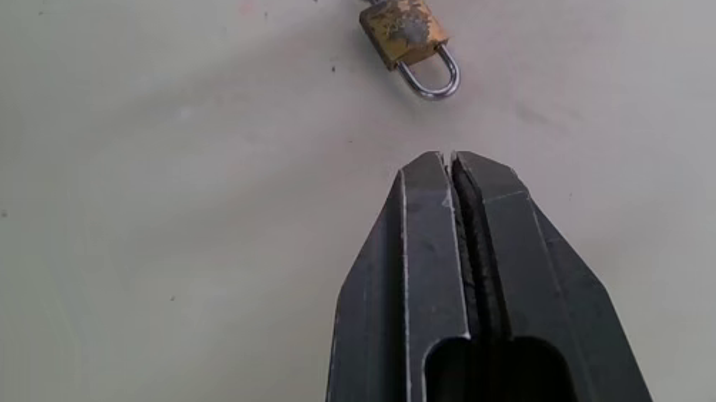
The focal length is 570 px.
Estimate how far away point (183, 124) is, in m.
0.172
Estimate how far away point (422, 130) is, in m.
0.184
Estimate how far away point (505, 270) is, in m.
0.065
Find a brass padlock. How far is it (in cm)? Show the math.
Position in the image: (404, 33)
Endpoints: (378, 51), (432, 15)
Apparent span = √((432 − 378)² + (51 − 15)²) = 65 px
Actual span ≈ 2.3 cm
Distance = focal length × actual span ÷ apparent span = 570 × 2.3 ÷ 65 = 20.2 cm
